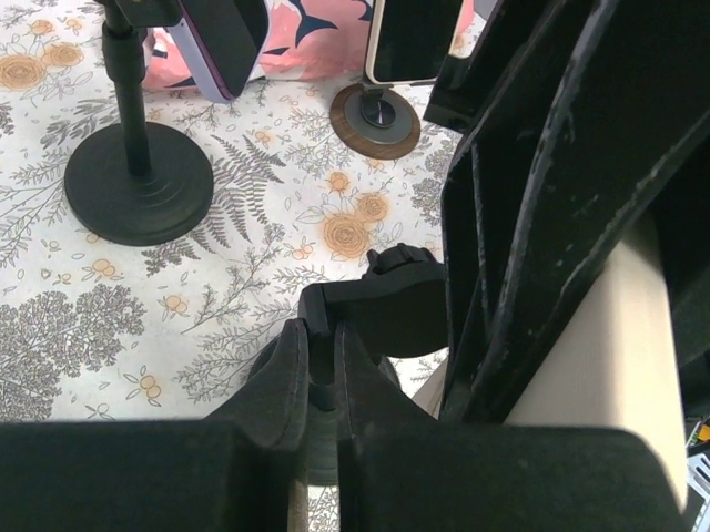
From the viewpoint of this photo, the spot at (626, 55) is 6.5 centimeters away.
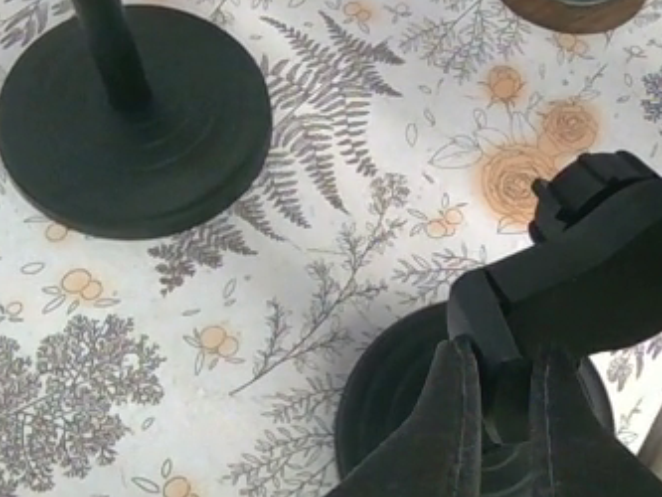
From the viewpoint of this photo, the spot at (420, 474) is 8.9 centimeters away.
